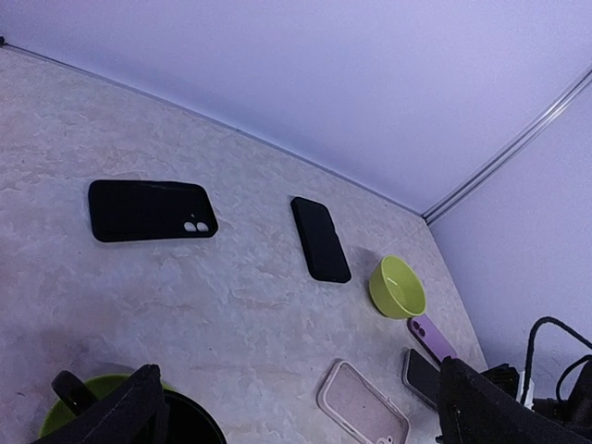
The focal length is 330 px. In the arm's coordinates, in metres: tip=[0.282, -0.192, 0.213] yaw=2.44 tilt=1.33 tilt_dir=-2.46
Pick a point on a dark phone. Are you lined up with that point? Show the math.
Dark phone: pixel (321, 245)
Where the gripper would land, going straight down: (146, 434)
Gap right in the image ~ 0.189 m
Gap up in the image ~ 0.301 m
Image right, in the arm's axes = (cos(yaw), sin(yaw)) = (cos(2.44), sin(2.44)) = (-0.764, 0.645)
Image up, in the arm's axes = (-sin(yaw), cos(yaw)) = (-0.645, -0.764)
Move = gap right * image right + gap up * image up = 0.189 * (-0.764, 0.645) + 0.301 * (-0.645, -0.764) = (-0.339, -0.108) m
Target = tip + move = (0.282, -0.192) + (-0.339, -0.108) = (-0.057, -0.300) m
Length of the move = sqrt((-0.339)**2 + (-0.108)**2) = 0.356 m
Lined up (within 0.02 m)? 0.356 >= 0.02, so no
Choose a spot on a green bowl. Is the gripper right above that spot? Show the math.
Green bowl: pixel (393, 305)
Where the gripper would land, going straight down: (146, 434)
Gap right in the image ~ 0.300 m
Gap up in the image ~ 0.215 m
Image right, in the arm's axes = (cos(yaw), sin(yaw)) = (cos(2.44), sin(2.44)) = (-0.764, 0.645)
Image up, in the arm's axes = (-sin(yaw), cos(yaw)) = (-0.645, -0.764)
Move = gap right * image right + gap up * image up = 0.300 * (-0.764, 0.645) + 0.215 * (-0.645, -0.764) = (-0.368, 0.029) m
Target = tip + move = (0.282, -0.192) + (-0.368, 0.029) = (-0.086, -0.163) m
Length of the move = sqrt((-0.368)**2 + 0.029**2) = 0.369 m
Lined up (within 0.02 m)? 0.369 >= 0.02, so no
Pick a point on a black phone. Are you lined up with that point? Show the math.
Black phone: pixel (420, 375)
Where the gripper would land, going straight down: (146, 434)
Gap right in the image ~ 0.384 m
Gap up in the image ~ 0.127 m
Image right, in the arm's axes = (cos(yaw), sin(yaw)) = (cos(2.44), sin(2.44)) = (-0.764, 0.645)
Image up, in the arm's axes = (-sin(yaw), cos(yaw)) = (-0.645, -0.764)
Move = gap right * image right + gap up * image up = 0.384 * (-0.764, 0.645) + 0.127 * (-0.645, -0.764) = (-0.375, 0.151) m
Target = tip + move = (0.282, -0.192) + (-0.375, 0.151) = (-0.093, -0.041) m
Length of the move = sqrt((-0.375)**2 + 0.151**2) = 0.404 m
Lined up (within 0.02 m)? 0.404 >= 0.02, so no
